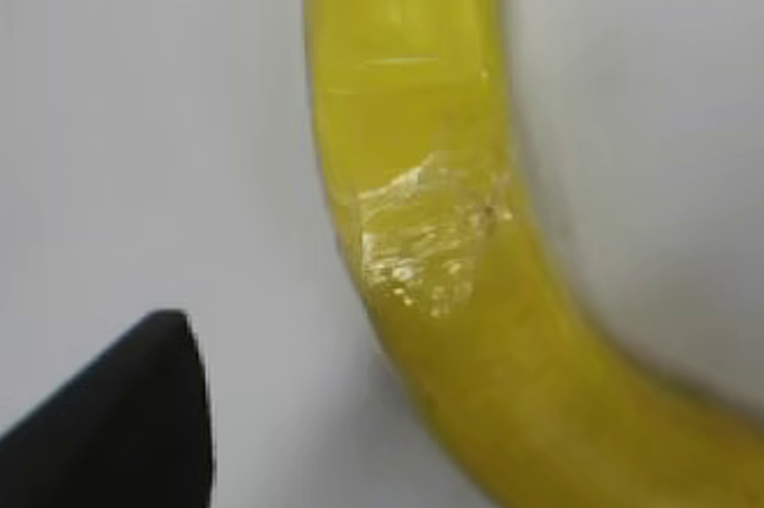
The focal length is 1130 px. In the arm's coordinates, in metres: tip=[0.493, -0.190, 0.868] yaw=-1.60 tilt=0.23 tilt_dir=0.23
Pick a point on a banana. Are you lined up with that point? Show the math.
Banana: at (617, 465)
Where the gripper would land: (523, 231)
Error right in the picture ≈ 0.016 m
Error up in the picture ≈ -0.038 m
Picture right, in the arm's axes = (cos(yaw), sin(yaw)) = (cos(-1.60), sin(-1.60)) = (-0.029, -1.000)
Picture up, in the arm's axes = (-sin(yaw), cos(yaw)) = (1.000, -0.029)
Move = error right × picture right + error up × picture up = 0.016 × (-0.029, -1.000) + (-0.038) × (1.000, -0.029) = (-0.038, -0.015) m
Goal = tip + move = (0.493, -0.190) + (-0.038, -0.015) = (0.455, -0.205) m
Length of the move = √((-0.038)² + (-0.015)²) = 0.041 m
Lined up (within 0.02 m)? 0.041 ≥ 0.02, so no
